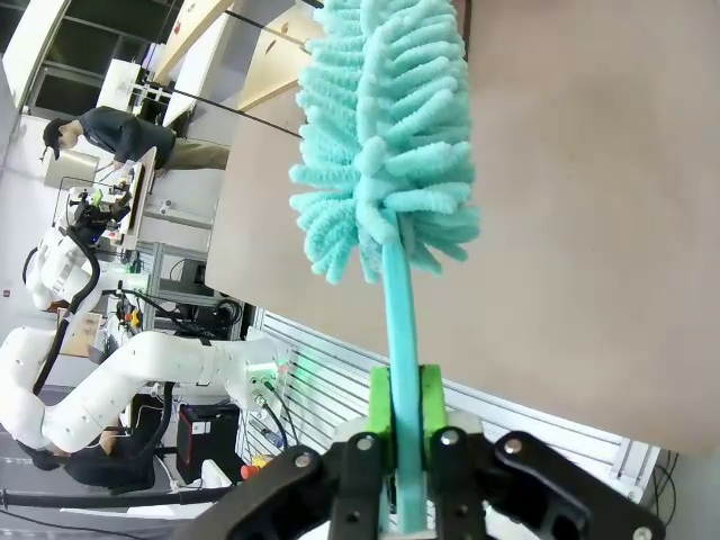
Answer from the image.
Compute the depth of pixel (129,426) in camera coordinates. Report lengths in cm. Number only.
215.5

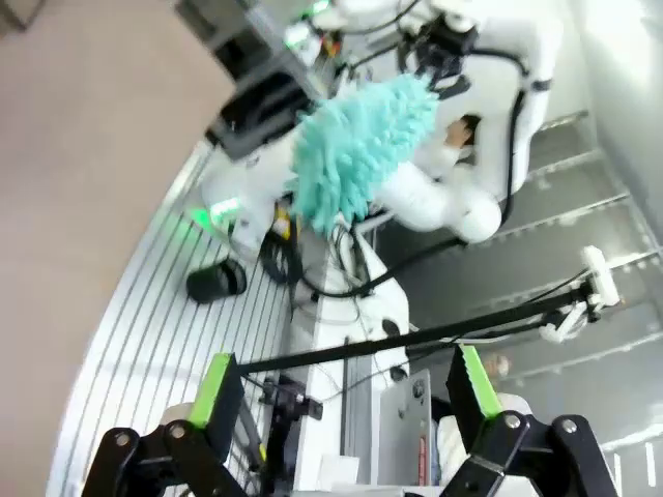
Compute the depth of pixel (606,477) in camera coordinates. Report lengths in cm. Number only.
6.9

